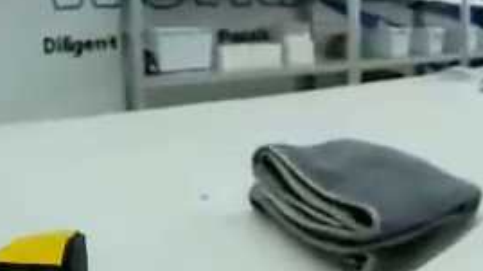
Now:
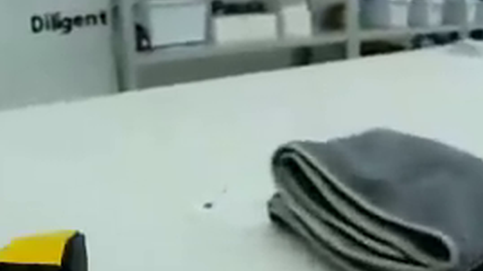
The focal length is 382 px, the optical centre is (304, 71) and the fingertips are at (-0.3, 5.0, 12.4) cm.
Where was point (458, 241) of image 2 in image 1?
[382, 213]
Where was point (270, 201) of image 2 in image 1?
[250, 191]
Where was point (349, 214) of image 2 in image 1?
[306, 196]
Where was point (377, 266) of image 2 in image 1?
[322, 232]
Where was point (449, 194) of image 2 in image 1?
[386, 183]
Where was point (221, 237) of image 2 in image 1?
[211, 224]
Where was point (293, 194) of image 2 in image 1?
[267, 184]
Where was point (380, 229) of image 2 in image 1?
[327, 206]
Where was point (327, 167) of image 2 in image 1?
[294, 163]
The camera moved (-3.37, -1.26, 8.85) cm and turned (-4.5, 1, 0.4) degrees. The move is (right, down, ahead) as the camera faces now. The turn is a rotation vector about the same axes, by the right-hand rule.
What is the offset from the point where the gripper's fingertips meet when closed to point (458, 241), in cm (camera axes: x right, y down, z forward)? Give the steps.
Same point in image 1: (382, 213)
Lens distortion: too large to triangulate
Estimated depth ≈ 19.3 cm
Right of the camera ≈ 9.0 cm
Down from the camera ≈ 9.8 cm
From the fingertips = (right, down, depth) - fingertips = (9.0, 9.8, 19.3) - (-0.3, 5.0, 12.4) = (9.3, 4.8, 6.9) cm
Would closing now pinch that exact spot? no
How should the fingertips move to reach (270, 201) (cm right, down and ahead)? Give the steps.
Same point in image 1: (250, 191)
Lens distortion: small
Corrected for the turn = (250, 191) rotated by (4.5, -1, -0.4) degrees = (245, 159)
Disparity in y = 159 - 201 = -42 px
Pixels from centre = 159 - 71 = 88 px
Depth = (focal length * move down - pixels from centre * move ahead) / disparity = (382 * (-1.26) - 88 * 8.85) / (-42) = (-481.32 - 778.8) / (-42) = -1260.12 / (-42) = 30.0 cm
Right of the camera ≈ -2.8 cm
Down from the camera ≈ 10.7 cm
From the fingertips = (right, down, depth) - fingertips = (-2.8, 10.7, 30.0) - (-0.3, 5.0, 12.4) = (-2.5, 5.7, 17.6) cm
Would closing now pinch that exact spot? no
